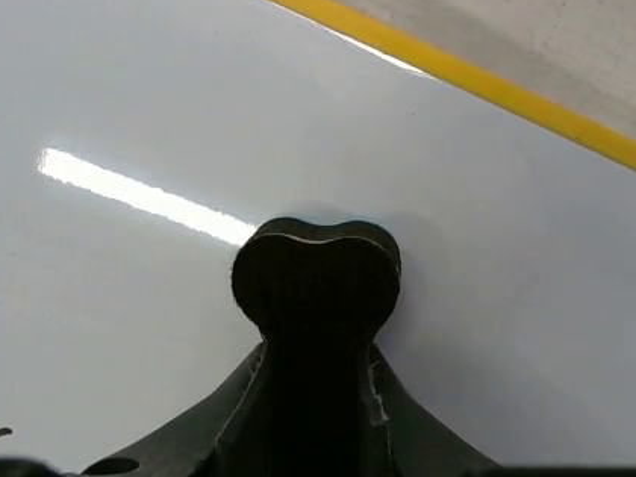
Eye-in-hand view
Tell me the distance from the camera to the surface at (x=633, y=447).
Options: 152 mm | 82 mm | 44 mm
152 mm
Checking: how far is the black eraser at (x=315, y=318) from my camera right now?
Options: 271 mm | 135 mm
135 mm
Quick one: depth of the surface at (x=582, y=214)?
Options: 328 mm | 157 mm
157 mm
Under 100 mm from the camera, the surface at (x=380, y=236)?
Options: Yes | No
No
